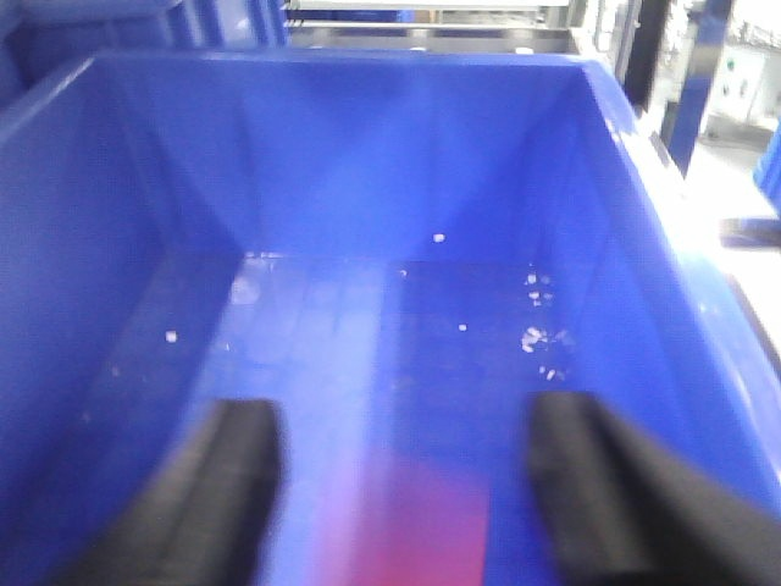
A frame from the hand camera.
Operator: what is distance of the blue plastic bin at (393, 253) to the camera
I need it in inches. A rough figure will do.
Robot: Roughly 19 inches.
